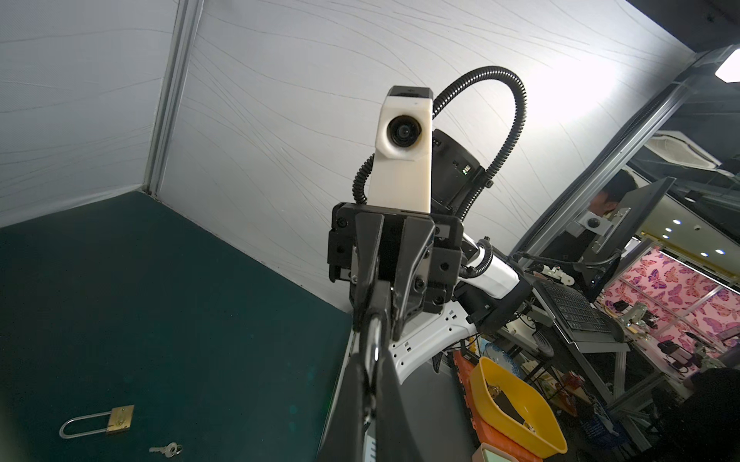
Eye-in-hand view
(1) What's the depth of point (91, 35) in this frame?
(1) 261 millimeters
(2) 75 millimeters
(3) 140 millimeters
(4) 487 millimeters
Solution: 4
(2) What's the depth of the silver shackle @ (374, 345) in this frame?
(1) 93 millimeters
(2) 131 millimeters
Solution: 1
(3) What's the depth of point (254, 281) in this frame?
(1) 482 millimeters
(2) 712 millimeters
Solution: 2
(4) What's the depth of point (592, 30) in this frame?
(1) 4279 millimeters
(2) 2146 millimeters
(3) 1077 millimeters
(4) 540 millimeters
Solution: 4
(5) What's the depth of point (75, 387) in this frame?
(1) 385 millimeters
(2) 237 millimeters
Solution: 1
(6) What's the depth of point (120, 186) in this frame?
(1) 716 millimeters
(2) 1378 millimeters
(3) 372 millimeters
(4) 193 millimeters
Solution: 1
